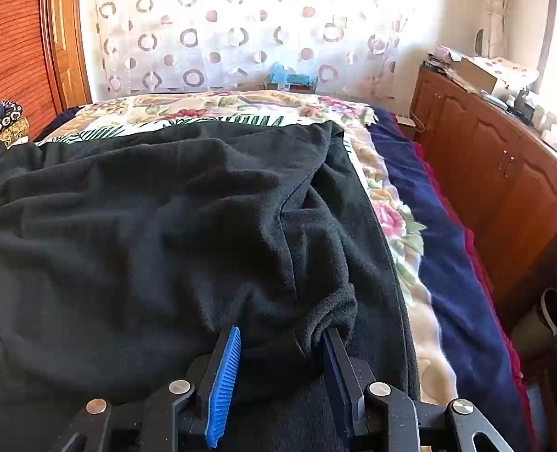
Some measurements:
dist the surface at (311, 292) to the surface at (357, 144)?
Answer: About 89.3 centimeters.
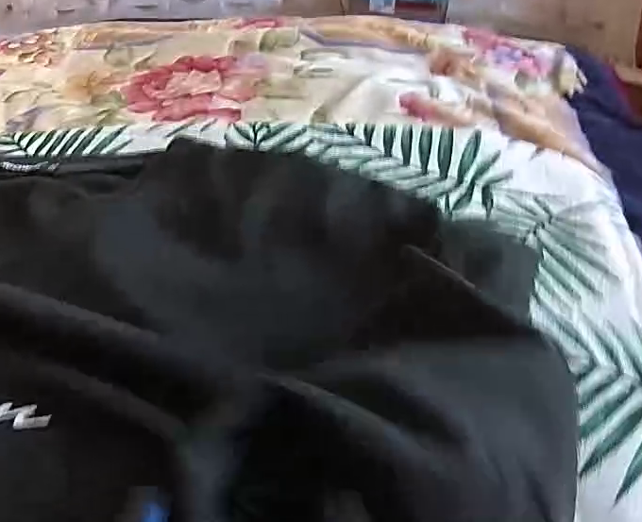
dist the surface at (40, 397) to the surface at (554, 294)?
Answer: About 22.2 centimeters.
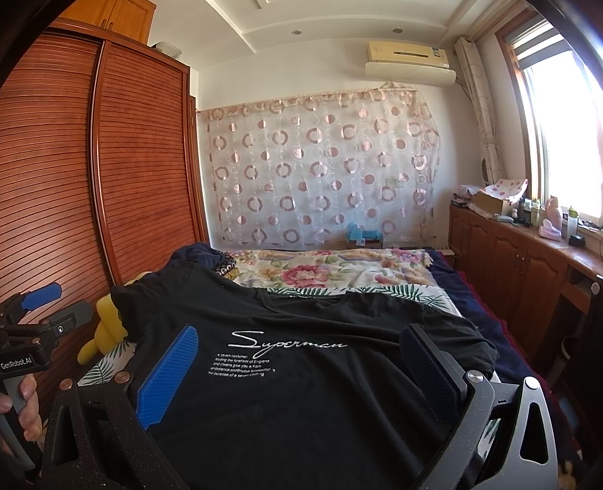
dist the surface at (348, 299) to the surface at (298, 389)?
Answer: About 20.9 centimeters.
